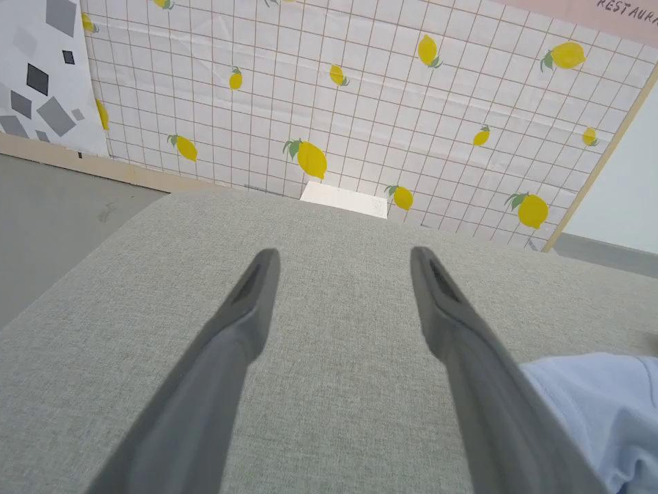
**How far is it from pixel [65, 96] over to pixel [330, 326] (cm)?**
95.7 cm

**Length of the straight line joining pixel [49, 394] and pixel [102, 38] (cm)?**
84.0 cm

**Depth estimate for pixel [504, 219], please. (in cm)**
83.3 cm

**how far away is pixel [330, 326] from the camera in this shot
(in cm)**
23.0 cm

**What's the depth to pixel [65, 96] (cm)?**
79.6 cm

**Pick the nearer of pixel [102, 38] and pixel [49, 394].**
pixel [49, 394]

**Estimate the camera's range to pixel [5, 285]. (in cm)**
61.2 cm

